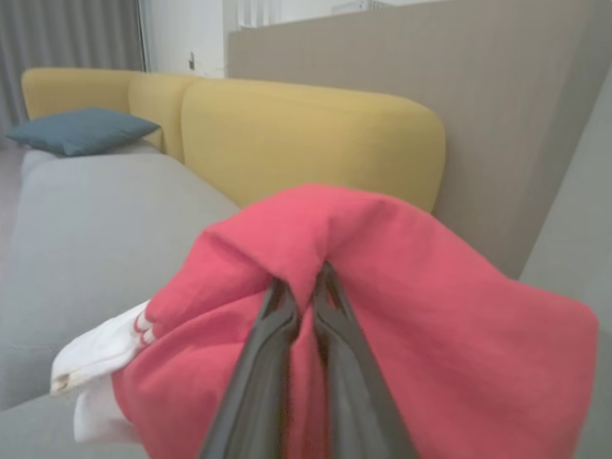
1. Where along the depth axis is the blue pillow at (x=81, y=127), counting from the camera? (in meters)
About 1.317m from the camera.
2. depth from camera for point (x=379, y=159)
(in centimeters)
60.6cm.
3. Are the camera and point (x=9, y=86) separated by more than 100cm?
yes
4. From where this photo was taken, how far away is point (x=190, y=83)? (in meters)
About 1.388m from the camera.
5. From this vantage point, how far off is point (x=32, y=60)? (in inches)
98.5in.
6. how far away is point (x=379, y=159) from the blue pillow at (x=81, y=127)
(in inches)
I'd say 53.0in.
